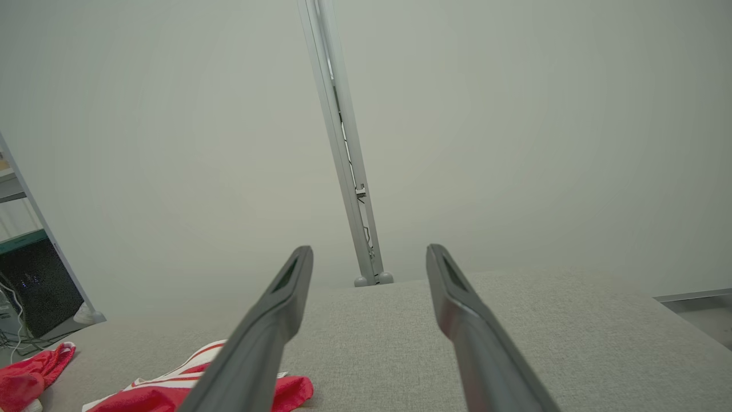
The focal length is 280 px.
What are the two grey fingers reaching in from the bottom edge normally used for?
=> They are used for gripping and picking things up.
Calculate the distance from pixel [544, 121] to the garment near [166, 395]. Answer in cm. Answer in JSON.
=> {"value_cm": 78.1}
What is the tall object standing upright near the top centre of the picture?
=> It is a grey metal post with a slot running along it.
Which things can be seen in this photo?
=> A pale wall, a grey metal post, a grey fabric-like surface, red and white cloth, a dark panel with cables at the left, and two gripper fingers.
